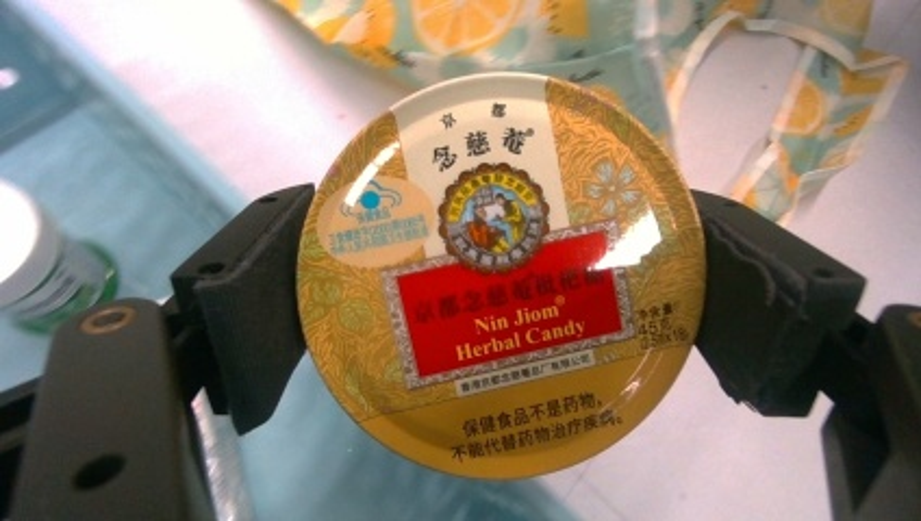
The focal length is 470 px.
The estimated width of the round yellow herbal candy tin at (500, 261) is 3 in.
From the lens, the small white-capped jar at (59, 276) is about 6 in away.
